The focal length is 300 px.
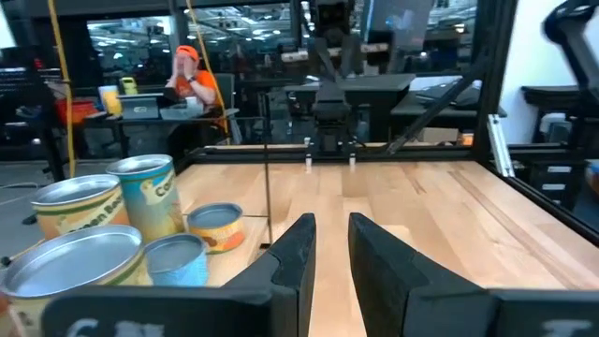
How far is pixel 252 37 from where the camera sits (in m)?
3.07

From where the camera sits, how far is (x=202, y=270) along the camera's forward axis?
0.30 m

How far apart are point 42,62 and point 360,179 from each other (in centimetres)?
230.9

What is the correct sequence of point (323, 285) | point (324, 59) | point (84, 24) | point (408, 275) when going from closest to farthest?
point (408, 275), point (323, 285), point (324, 59), point (84, 24)

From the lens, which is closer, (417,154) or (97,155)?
(417,154)

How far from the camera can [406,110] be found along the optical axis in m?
1.07

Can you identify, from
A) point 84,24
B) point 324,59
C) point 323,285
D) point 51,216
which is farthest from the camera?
point 84,24

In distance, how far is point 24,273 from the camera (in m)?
0.17

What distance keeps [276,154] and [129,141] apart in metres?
3.30

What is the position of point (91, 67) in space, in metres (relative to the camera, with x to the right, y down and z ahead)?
(-2.217, -1.085, 3.150)

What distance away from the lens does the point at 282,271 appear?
0.06m

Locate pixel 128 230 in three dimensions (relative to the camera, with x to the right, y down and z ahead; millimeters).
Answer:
(-120, 41, 208)

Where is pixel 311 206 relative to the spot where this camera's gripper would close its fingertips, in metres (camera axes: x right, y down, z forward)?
(0.006, 0.044, 0.433)

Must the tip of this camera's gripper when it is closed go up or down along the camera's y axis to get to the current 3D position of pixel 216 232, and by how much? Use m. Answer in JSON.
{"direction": "down", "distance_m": 0.051}

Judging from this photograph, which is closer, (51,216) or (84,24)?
(51,216)

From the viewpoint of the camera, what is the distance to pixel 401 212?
51.0 centimetres

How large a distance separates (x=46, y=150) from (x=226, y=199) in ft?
8.59

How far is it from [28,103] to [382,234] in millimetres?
2660

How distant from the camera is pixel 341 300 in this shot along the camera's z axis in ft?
1.06

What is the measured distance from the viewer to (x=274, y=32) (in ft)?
10.03

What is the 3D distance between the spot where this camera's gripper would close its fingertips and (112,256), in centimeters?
15.9

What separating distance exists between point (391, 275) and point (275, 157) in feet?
2.44

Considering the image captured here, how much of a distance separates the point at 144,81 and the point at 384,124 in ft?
9.83

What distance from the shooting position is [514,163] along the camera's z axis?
77.4cm

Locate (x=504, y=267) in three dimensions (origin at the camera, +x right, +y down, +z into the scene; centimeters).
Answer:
(24.5, 11.7, 36.4)

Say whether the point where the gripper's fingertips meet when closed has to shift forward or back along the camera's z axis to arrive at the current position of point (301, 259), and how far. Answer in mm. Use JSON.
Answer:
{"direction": "back", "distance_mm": 40}

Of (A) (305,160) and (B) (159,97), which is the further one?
(B) (159,97)
